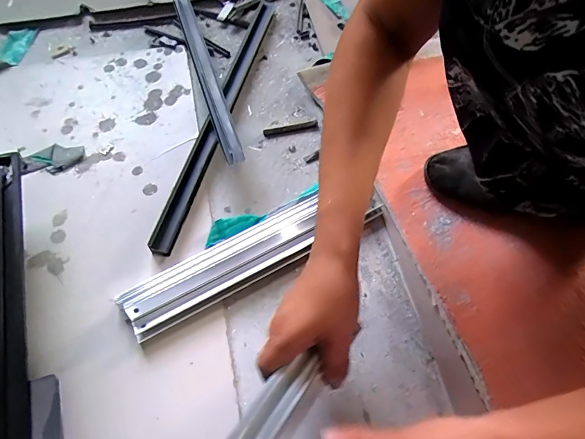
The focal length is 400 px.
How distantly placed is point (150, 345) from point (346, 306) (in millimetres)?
237

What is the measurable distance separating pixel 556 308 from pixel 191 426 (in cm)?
42.1

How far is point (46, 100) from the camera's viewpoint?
0.592 metres

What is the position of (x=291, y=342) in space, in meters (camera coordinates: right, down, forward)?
(-0.002, 0.104, 0.340)

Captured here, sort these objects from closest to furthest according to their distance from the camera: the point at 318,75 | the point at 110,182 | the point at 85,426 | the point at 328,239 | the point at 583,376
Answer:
the point at 328,239 < the point at 85,426 < the point at 583,376 < the point at 110,182 < the point at 318,75

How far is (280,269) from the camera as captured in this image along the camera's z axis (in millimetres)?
484

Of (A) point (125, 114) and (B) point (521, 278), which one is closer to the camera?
(B) point (521, 278)

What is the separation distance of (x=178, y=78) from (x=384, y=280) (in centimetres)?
44.2

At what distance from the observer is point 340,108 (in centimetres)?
36.6

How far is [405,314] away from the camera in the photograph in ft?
1.563

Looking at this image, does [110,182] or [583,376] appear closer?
[583,376]

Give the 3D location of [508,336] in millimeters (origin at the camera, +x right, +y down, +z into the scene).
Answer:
(237, 130, 457)

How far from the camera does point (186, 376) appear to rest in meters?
0.430

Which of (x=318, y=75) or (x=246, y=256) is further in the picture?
(x=318, y=75)

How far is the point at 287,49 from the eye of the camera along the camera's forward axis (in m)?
0.673

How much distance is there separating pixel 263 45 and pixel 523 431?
2.028ft

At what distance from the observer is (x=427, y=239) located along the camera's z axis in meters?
0.505

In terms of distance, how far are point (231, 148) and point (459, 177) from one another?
288mm

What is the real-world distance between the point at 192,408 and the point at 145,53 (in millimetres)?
553

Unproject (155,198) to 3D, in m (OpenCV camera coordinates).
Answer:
(-0.186, -0.028, 0.531)

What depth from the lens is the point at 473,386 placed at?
43.5cm

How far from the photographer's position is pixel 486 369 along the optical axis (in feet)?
1.441

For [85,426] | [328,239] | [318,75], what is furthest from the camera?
[318,75]
